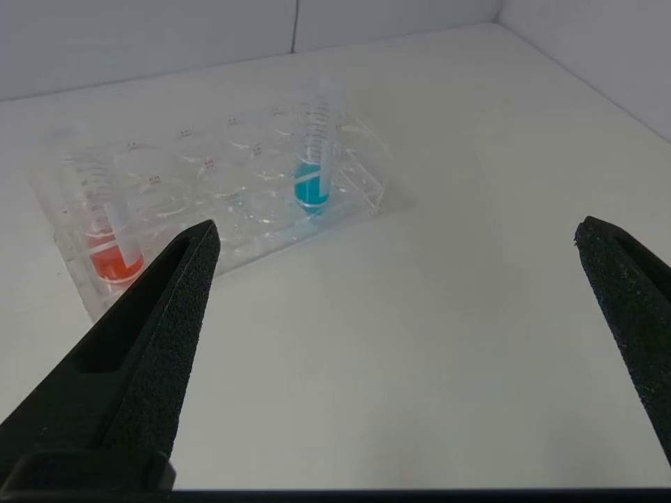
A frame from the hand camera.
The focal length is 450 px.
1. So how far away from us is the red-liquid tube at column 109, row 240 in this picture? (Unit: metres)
0.284 m.
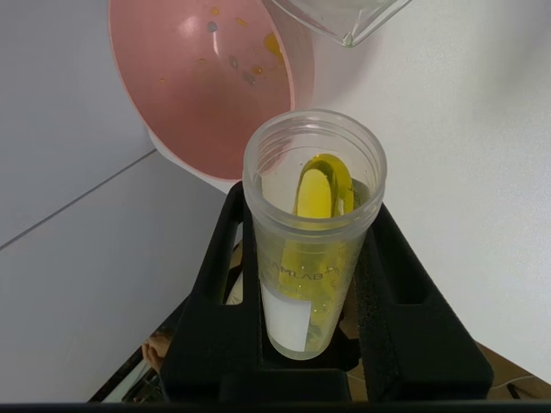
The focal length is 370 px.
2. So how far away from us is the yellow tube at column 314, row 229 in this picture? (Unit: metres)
0.090 m.
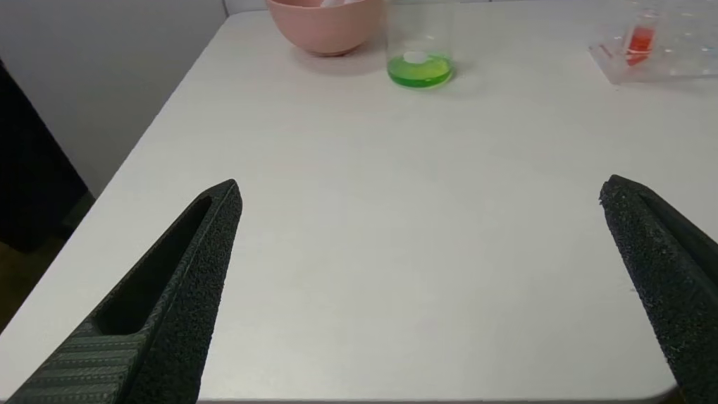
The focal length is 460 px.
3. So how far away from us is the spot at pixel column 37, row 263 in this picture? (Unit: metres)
1.359 m.
